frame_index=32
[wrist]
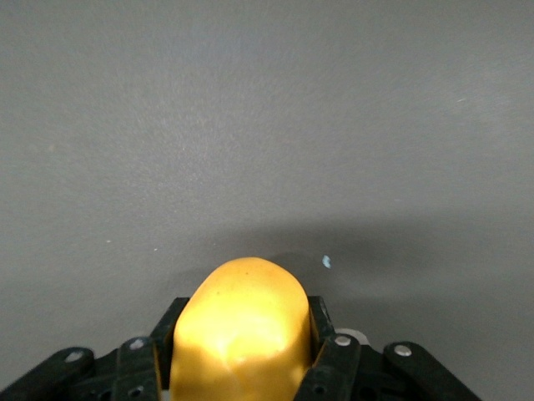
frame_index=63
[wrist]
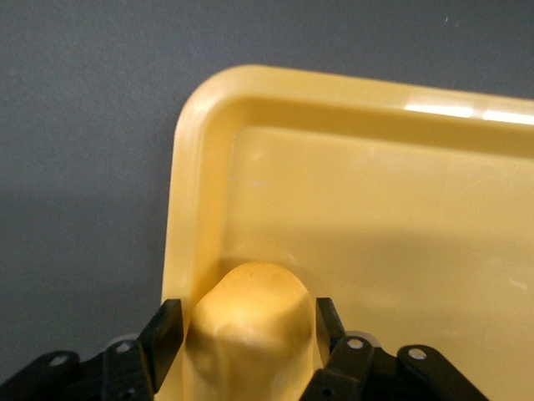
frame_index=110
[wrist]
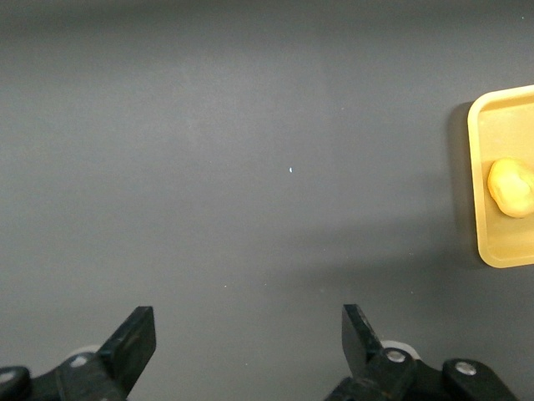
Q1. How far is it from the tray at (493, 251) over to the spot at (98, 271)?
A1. 64.6 cm

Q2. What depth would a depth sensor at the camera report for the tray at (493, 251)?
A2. 51.0 cm

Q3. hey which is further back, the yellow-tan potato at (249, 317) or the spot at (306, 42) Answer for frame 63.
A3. the spot at (306, 42)

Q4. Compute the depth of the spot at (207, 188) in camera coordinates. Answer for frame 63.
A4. 16.0 cm

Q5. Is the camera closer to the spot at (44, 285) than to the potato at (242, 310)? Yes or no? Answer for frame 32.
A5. no

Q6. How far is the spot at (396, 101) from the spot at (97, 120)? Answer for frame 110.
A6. 47.1 cm

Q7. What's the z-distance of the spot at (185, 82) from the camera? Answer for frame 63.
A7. 17.9 cm

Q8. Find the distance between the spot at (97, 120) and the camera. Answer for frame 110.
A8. 51.1 cm

